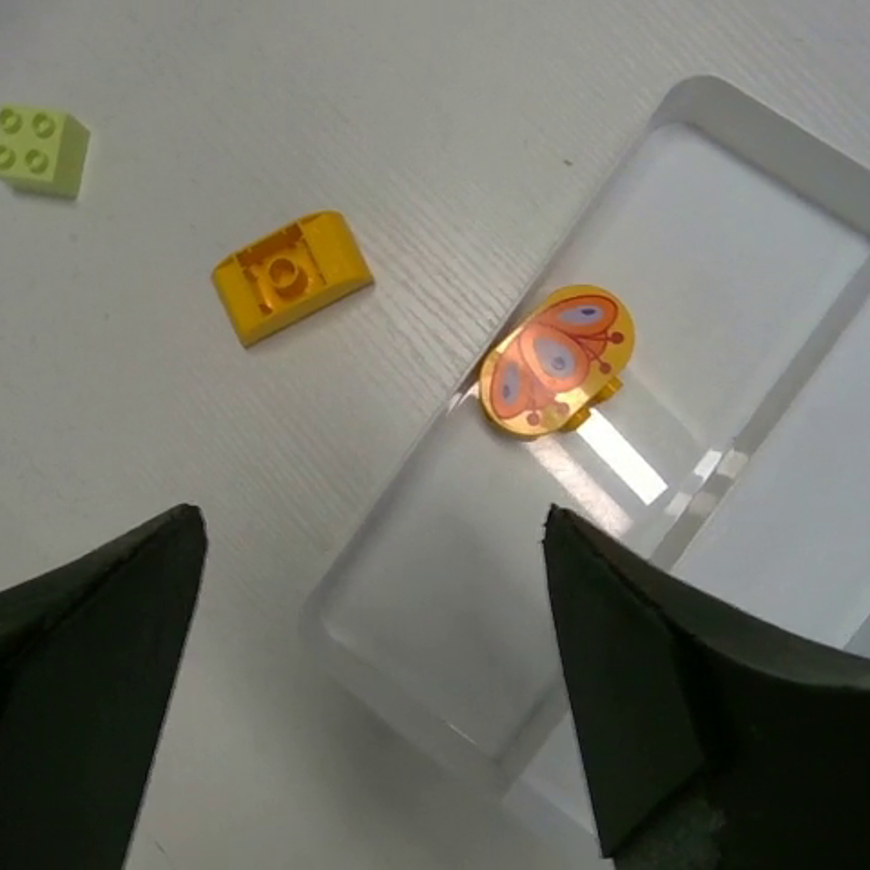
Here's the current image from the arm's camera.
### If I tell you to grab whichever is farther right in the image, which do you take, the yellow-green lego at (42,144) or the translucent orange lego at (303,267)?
the translucent orange lego

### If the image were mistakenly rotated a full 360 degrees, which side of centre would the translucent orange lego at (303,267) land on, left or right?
left

